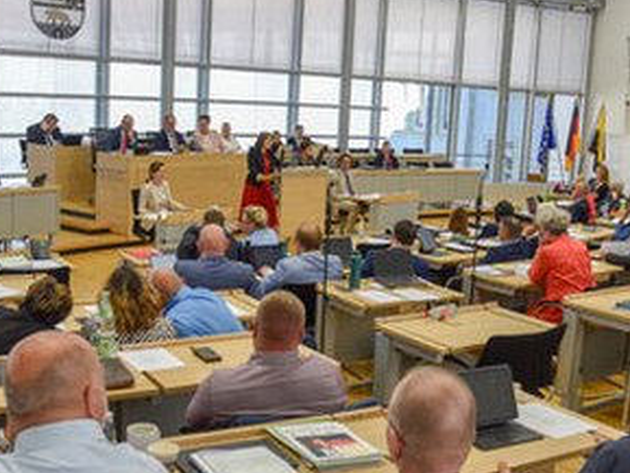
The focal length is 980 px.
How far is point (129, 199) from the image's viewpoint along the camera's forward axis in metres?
13.1

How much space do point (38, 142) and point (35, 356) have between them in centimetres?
1211

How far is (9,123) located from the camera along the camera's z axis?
14707 millimetres

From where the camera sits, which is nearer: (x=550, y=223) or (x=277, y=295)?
(x=277, y=295)

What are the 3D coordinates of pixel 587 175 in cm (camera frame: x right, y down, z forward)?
(630, -142, 2225)

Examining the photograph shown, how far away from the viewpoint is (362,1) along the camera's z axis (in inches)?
719

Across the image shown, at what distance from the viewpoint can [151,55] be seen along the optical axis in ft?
51.6

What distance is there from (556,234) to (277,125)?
11.0 metres

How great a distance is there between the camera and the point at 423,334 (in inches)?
220

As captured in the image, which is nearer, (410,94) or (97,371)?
(97,371)

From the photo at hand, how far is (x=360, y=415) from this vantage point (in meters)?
3.90

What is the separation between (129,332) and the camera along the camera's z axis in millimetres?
5130

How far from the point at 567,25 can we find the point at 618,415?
53.4 ft

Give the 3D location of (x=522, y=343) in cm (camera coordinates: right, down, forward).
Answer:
(115, 59, 537)

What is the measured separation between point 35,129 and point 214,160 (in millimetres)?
2434

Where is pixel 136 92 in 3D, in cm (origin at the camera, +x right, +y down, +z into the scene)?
(-274, -223, 1578)

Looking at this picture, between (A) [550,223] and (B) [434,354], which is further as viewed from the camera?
(A) [550,223]

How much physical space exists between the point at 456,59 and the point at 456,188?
361cm

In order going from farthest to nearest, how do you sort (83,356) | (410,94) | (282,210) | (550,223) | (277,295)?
(410,94) → (282,210) → (550,223) → (277,295) → (83,356)

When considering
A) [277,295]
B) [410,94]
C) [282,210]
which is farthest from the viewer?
[410,94]

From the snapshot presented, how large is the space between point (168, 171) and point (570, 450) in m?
10.3

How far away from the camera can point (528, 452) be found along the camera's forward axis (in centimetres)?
353

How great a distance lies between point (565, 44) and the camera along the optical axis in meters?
21.7
